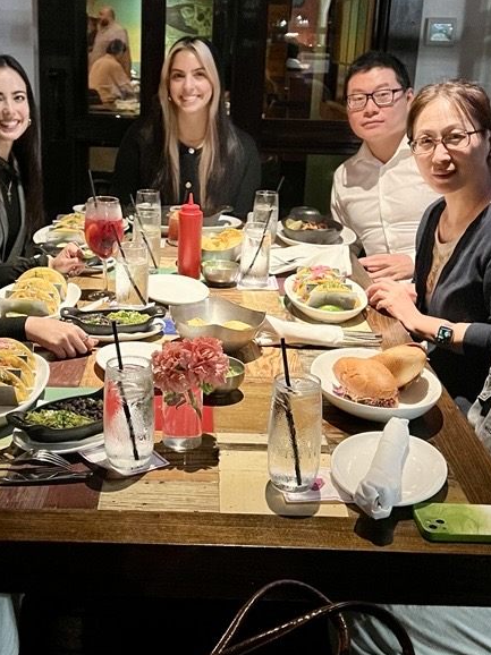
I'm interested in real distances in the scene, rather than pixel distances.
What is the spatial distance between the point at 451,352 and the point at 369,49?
6.82 feet

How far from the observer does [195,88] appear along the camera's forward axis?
3235mm

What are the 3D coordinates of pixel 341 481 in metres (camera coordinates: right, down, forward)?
(0.14, 0.22, 1.25)

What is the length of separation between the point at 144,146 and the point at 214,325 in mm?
1876

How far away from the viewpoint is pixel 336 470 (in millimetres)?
1273

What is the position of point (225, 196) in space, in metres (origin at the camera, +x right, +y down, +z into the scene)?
(-0.08, -0.53, 3.38)

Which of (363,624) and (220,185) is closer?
(363,624)

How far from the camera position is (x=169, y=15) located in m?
3.64

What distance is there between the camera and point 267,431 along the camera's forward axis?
1.42 meters

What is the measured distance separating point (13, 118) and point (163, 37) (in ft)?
3.68

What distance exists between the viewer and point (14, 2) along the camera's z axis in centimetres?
362

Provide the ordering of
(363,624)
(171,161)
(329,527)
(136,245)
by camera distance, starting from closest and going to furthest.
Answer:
(329,527) → (363,624) → (136,245) → (171,161)

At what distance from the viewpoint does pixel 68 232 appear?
2.63 m

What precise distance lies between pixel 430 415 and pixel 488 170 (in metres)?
0.93

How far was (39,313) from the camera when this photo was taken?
189 centimetres

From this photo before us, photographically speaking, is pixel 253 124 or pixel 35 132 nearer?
pixel 35 132

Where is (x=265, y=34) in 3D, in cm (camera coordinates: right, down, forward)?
(9, -128, 366)

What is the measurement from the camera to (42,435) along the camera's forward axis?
4.22ft

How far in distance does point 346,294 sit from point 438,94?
0.60 meters

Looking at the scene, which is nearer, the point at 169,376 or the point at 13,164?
the point at 169,376

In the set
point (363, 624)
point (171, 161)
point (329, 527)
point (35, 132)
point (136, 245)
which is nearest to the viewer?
point (329, 527)

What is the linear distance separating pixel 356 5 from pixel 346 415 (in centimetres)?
277

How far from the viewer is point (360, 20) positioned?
3775mm
